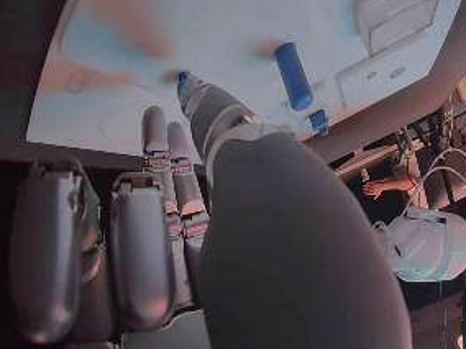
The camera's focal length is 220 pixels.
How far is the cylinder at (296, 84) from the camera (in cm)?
13.3
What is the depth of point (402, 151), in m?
1.297
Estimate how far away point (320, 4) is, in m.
0.131
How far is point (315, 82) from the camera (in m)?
0.225
